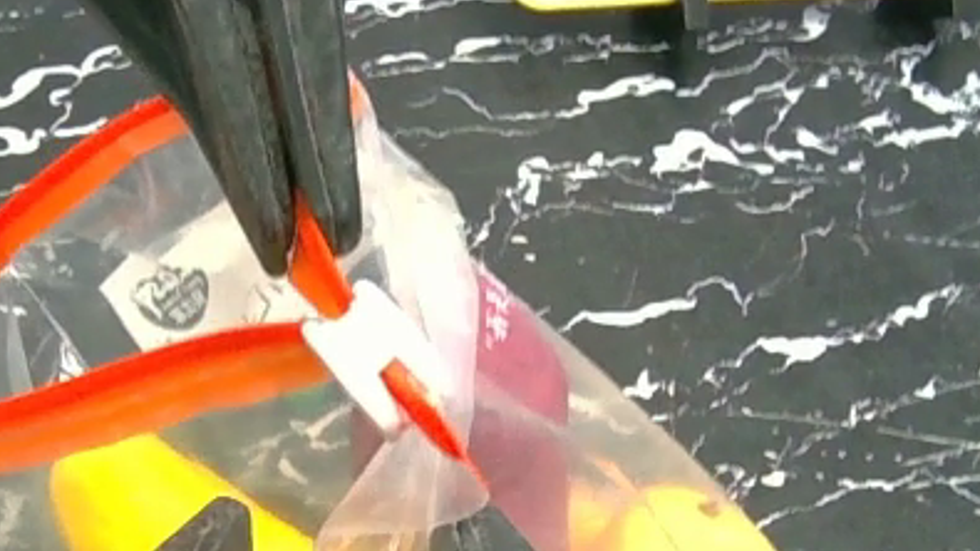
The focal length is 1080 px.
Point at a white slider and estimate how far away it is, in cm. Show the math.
Location: (370, 338)
Opposite edges: (341, 388), (419, 327)
Size in the image = sqrt((419 - 341)**2 + (388 - 327)**2) = 99 px
True size ~ 1.3 cm
Depth = focal length * true size / size in the image = 1080 * 1.3 / 99 = 14.2 cm
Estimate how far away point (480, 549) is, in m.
0.12
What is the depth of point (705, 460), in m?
0.41
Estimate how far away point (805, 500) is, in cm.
40.2
